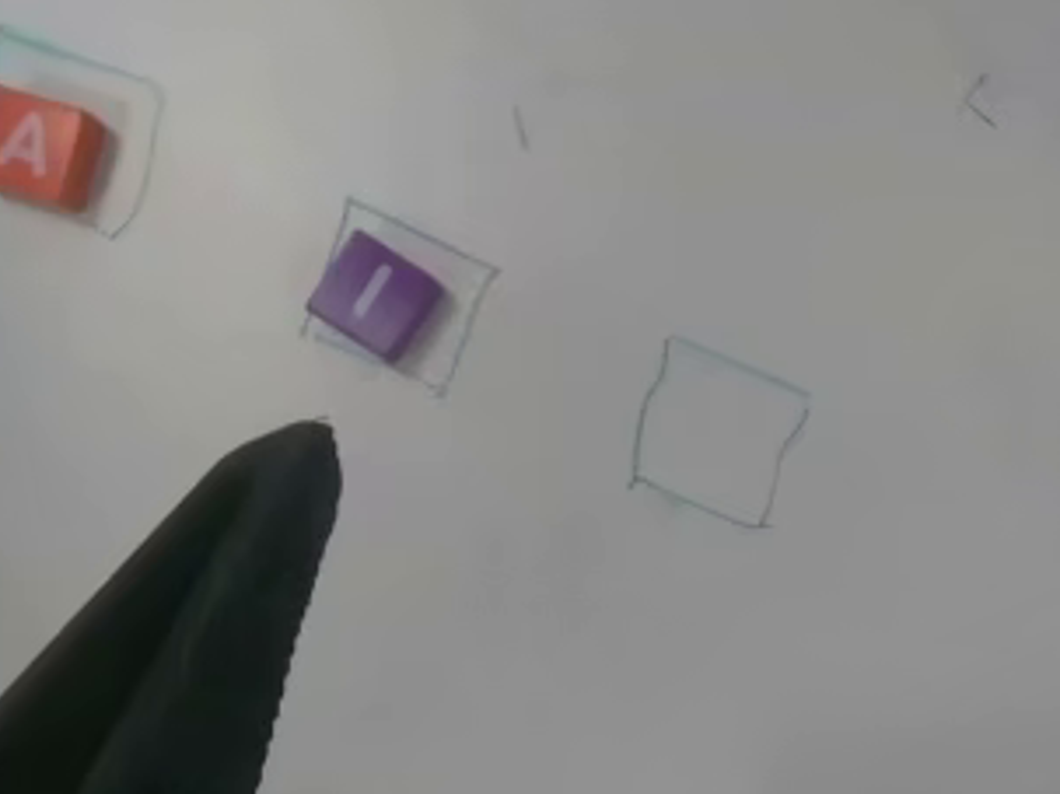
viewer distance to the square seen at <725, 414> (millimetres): 368
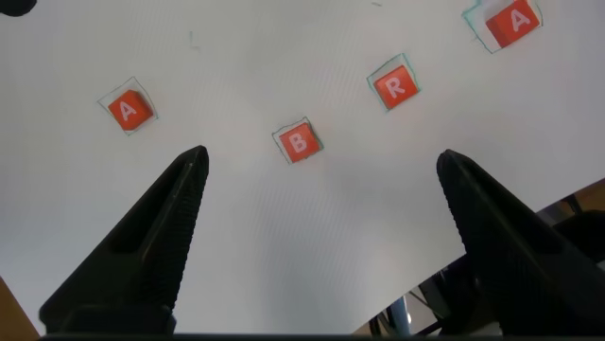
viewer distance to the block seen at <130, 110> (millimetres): 305
